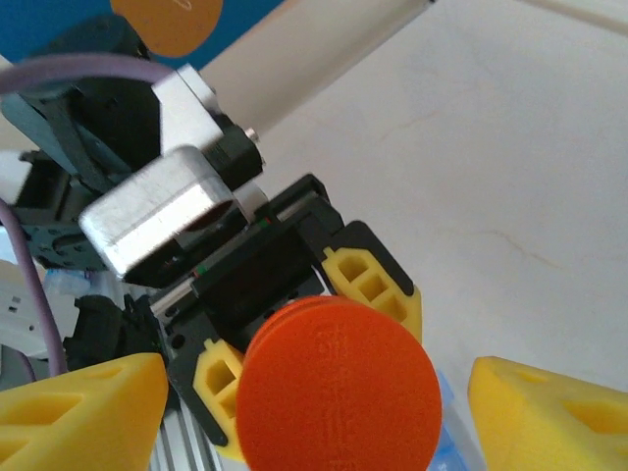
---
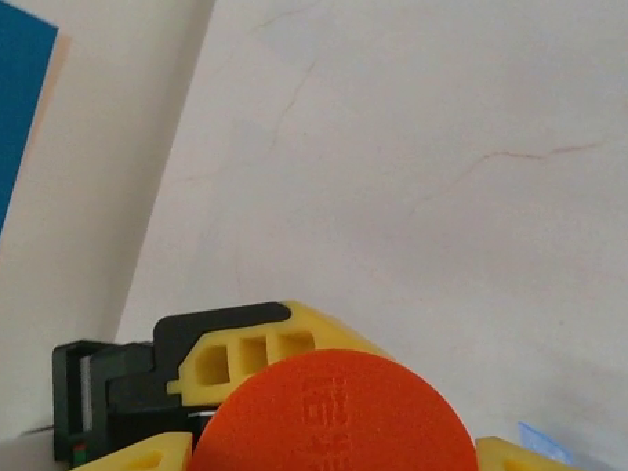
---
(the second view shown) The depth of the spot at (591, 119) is thirteen inches.
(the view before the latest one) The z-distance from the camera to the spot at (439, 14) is twenty-six inches.
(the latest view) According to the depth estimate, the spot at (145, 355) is six inches from the camera.
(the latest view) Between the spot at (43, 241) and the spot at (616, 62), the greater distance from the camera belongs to the spot at (43, 241).
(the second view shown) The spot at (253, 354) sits six inches from the camera.
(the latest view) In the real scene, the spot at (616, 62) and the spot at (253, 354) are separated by eleven inches, point to point.
